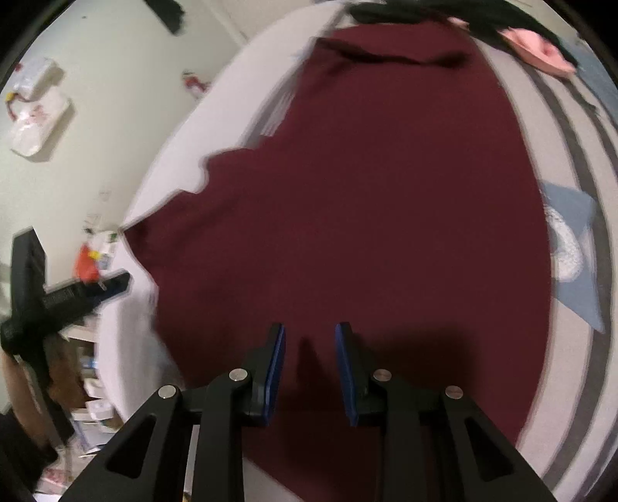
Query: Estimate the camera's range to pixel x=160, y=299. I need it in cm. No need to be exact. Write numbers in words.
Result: Twenty-one centimetres
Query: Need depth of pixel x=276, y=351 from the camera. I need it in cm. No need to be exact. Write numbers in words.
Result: Ten centimetres
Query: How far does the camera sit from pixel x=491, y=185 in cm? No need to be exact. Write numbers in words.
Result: Thirteen centimetres
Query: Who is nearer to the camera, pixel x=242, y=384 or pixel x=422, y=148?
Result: Pixel x=242, y=384
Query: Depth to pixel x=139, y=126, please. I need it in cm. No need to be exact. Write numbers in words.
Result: One hundred nine centimetres
